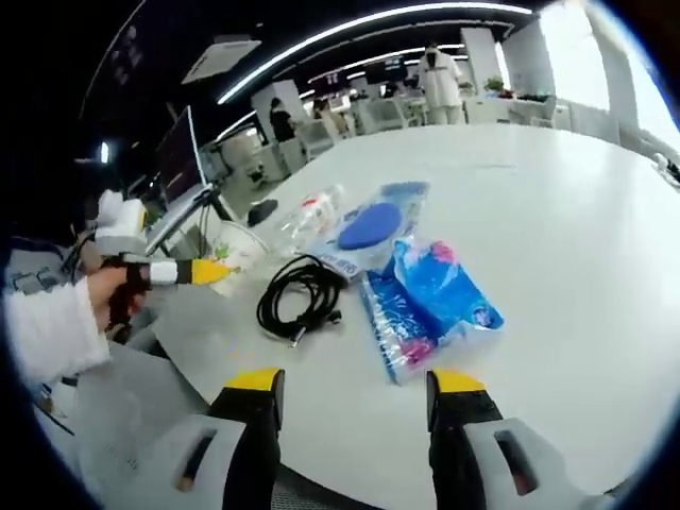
Operator: depth from camera for pixel (406, 413)
(Unit: m) Answer in a sentence.
Robot: The depth at pixel (406, 413) is 0.140 m.
Operator: Which is farther away in this picture, pixel (445, 228) or pixel (387, 191)? Answer in a sentence.
Robot: Between pixel (387, 191) and pixel (445, 228), the one that lies farther from the camera is pixel (387, 191).
Operator: What's the z-distance of pixel (510, 341) from the camera, in m? Answer in a sentence.
Robot: Pixel (510, 341) has a depth from the camera of 0.148 m.
Operator: does the camera sit more than 0.081 m from pixel (527, 349)
Answer yes or no.
Robot: yes
Operator: How far is pixel (388, 124) from where the picture was taken, in m? Answer in a sentence.
Robot: Seen from the camera, pixel (388, 124) lies at a depth of 2.354 m.
Operator: How far away from the viewer does pixel (177, 310) sit, in m? Answer in a sentence.
Robot: In camera coordinates, pixel (177, 310) has a depth of 0.370 m.
Operator: What is the true 3D distance from pixel (527, 349) to pixel (510, 341), in m? Answer in a sentence.
Robot: distance from pixel (527, 349) to pixel (510, 341) is roughly 0.018 m
